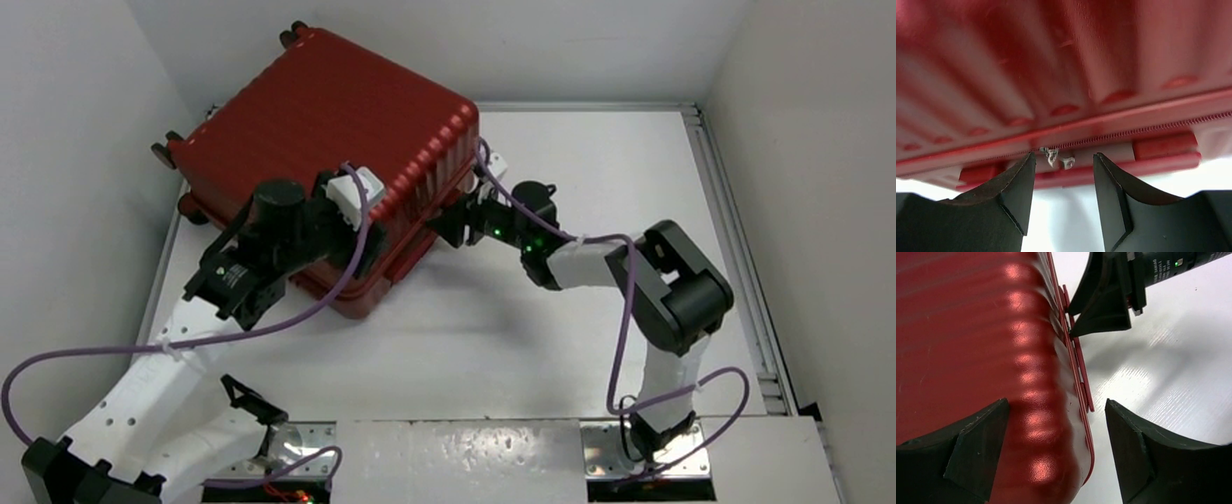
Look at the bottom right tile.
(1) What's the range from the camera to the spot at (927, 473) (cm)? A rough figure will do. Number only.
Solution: 6
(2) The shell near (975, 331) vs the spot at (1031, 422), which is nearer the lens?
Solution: spot at (1031, 422)
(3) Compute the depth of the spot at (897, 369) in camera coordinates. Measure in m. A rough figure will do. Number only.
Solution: 0.19
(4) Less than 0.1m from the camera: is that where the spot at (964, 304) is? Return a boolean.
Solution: False
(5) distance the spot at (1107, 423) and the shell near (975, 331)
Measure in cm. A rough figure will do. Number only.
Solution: 14
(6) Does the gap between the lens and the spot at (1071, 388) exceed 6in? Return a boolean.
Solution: True
